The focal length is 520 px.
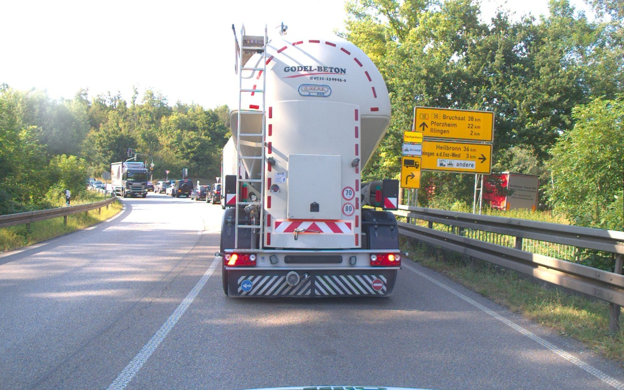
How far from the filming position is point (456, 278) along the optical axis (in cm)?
935

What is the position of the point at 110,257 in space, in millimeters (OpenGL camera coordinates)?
(-4642, -1412, -11808)

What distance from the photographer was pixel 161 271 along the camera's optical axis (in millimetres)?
9703

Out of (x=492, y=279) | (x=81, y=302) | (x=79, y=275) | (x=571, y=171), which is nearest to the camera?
(x=81, y=302)

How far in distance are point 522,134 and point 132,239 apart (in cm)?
1675

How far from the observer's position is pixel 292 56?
24.7 ft

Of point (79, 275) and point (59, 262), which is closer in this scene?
point (79, 275)

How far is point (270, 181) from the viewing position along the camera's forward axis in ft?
23.7

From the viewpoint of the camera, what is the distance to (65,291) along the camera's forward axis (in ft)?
25.6

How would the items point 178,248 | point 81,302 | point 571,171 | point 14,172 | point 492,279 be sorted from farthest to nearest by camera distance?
point 14,172 → point 571,171 → point 178,248 → point 492,279 → point 81,302

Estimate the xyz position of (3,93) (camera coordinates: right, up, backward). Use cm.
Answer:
(-2821, 844, -4720)

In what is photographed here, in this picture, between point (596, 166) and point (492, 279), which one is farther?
point (596, 166)

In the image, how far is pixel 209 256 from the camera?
1210cm

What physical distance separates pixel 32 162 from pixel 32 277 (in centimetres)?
1588

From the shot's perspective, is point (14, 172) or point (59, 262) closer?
point (59, 262)

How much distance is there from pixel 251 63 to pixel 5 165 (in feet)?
47.3

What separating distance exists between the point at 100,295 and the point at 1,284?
2218 millimetres

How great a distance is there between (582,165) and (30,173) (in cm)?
2050

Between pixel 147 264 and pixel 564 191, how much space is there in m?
12.0

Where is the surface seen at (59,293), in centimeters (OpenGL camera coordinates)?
(-379, -143, -772)

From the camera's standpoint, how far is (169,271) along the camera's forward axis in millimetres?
9775

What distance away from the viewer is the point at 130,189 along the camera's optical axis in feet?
191

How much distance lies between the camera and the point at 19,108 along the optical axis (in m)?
44.6
